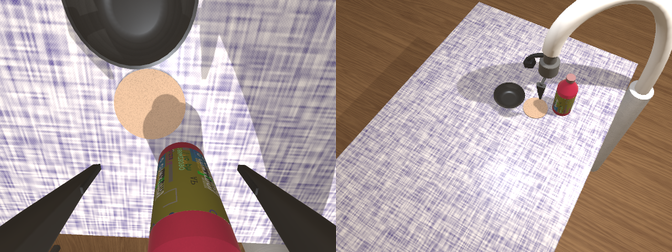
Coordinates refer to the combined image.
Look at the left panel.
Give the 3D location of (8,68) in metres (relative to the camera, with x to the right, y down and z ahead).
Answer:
(-0.187, -0.067, 0.170)

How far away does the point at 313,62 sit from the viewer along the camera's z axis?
16.5 cm

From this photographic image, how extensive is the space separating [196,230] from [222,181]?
0.507 feet

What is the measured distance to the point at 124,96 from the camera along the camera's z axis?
177mm

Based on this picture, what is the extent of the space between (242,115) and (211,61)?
80 millimetres

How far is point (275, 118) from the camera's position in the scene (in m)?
0.189

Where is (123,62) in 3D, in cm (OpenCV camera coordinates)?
(-4.4, -6.2, 14.2)

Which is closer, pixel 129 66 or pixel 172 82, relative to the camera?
pixel 129 66

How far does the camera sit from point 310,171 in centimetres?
22.0

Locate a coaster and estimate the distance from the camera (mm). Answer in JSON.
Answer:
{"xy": [149, 104], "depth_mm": 180}

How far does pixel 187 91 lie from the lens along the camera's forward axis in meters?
0.178

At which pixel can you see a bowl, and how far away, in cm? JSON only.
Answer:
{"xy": [131, 29], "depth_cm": 15.1}

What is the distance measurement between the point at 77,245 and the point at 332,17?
6.899ft

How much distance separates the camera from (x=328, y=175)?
223 millimetres

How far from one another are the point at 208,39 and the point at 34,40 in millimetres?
191

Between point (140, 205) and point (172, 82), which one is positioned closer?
point (172, 82)

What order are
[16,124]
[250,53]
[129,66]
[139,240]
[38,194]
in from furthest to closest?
1. [139,240]
2. [38,194]
3. [16,124]
4. [250,53]
5. [129,66]

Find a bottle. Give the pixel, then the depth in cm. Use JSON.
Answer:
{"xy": [188, 206], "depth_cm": 10.9}

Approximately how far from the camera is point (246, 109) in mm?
186

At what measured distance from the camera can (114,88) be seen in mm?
177
